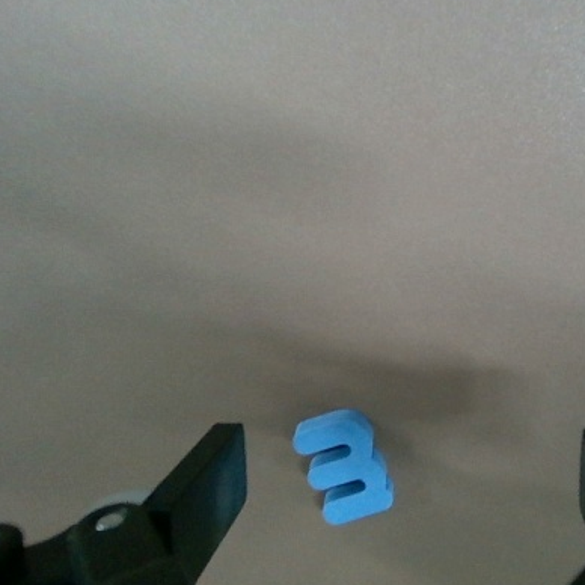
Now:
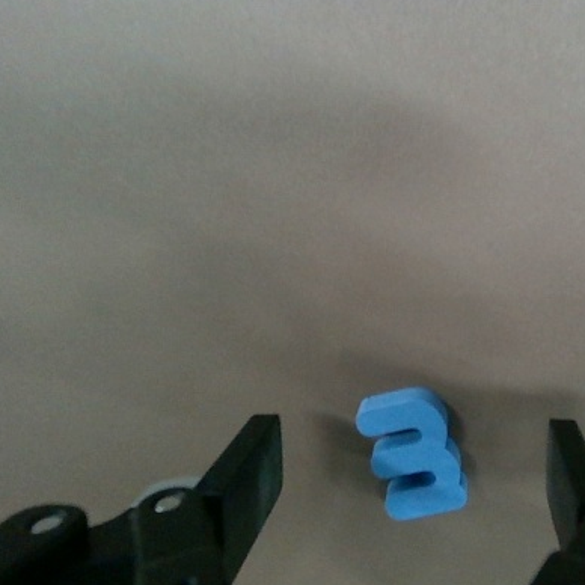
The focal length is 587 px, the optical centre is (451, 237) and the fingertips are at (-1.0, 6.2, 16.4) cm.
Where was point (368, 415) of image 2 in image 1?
[304, 436]
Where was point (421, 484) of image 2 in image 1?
[353, 491]
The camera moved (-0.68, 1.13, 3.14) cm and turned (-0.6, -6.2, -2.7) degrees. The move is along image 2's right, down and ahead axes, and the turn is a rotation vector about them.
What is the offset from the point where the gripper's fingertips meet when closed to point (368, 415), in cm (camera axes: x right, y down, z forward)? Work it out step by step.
Match in image 1: (304, 436)
Lens distortion: small
Without the rotation = (304, 436) rotated by (0.6, 6.2, 2.7) degrees = (362, 419)
Shift in x = 362 - 368 = -6 px, too small to triangulate
Estimated depth ≈ 15.8 cm
Right of the camera = (x - centre x) * depth / focal length = (368 - 451) * 15.8 / 587 = -2.2 cm
Down from the camera = (y - centre y) * depth / focal length = (415 - 237) * 15.8 / 587 = 4.8 cm
Offset = (right, down, depth) - fingertips = (-2.2, 4.8, 15.8) - (-1.0, 6.2, 16.4) = (-1.2, -1.4, -0.6) cm
If I closed now, would that point be between the fingertips? maybe
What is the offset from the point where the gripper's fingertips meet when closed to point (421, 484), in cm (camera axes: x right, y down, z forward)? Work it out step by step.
Match in image 1: (353, 491)
Lens distortion: small
Without the rotation = (353, 491) rotated by (0.6, 6.2, 2.7) degrees = (406, 477)
Shift in x = 406 - 421 = -15 px
Pixels from centre = 406 - 451 = -45 px
Depth = (focal length * move right - pixels from centre * move ahead) / shift = (587 * (-0.68) - (-45) * 3.14) / (-15) = (-399.16 - (-141.3)) / (-15) = -257.86 / (-15) = 17.2 cm
Right of the camera = (x - centre x) * depth / focal length = (421 - 451) * 17.2 / 587 = -0.9 cm
Down from the camera = (y - centre y) * depth / focal length = (484 - 237) * 17.2 / 587 = 7.2 cm
Offset = (right, down, depth) - fingertips = (-0.9, 7.2, 17.2) - (-1.0, 6.2, 16.4) = (0.1, 1.0, 0.8) cm
If I closed now, would that point be between the fingertips? maybe
